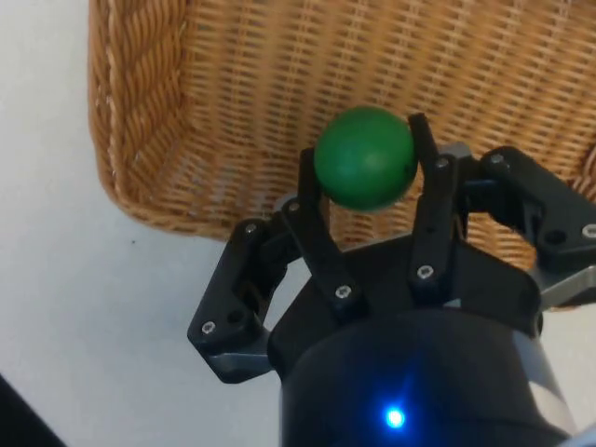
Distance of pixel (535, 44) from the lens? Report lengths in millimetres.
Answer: 285 mm.
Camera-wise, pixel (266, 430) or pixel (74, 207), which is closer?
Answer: Pixel (74, 207).
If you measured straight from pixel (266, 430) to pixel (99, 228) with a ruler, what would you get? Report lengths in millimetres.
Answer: 261 mm.
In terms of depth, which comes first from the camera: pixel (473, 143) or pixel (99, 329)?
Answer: Pixel (473, 143).
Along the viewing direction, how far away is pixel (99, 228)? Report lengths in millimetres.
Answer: 389 mm.
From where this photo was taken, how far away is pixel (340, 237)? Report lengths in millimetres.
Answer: 318 mm.
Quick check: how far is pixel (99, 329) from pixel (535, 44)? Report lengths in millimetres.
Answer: 366 mm.
